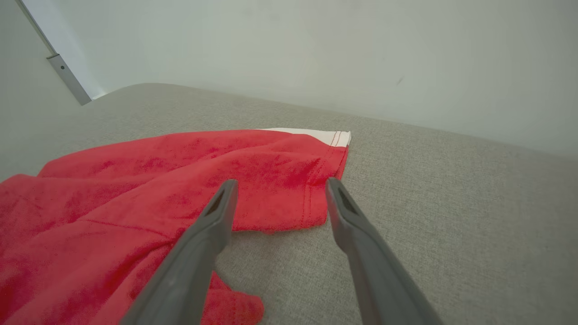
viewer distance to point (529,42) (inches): 10.8
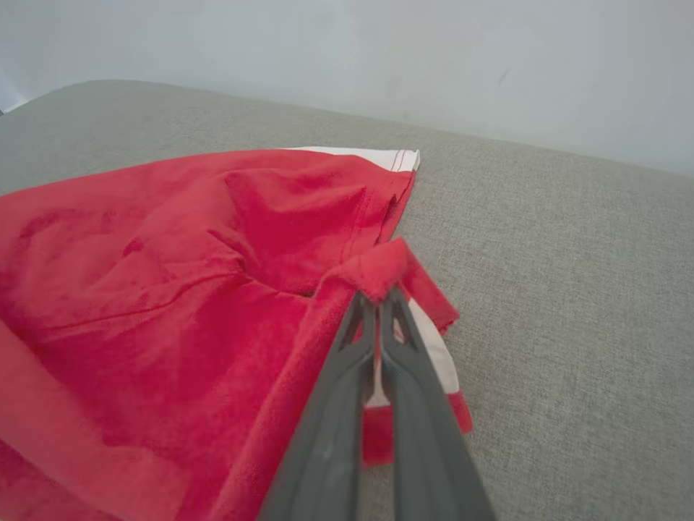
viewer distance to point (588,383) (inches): 5.8
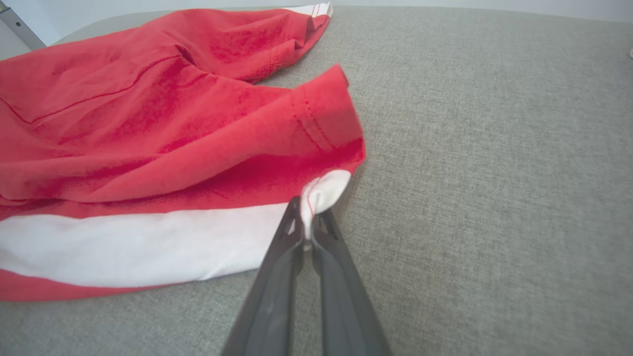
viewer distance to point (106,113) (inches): 5.9
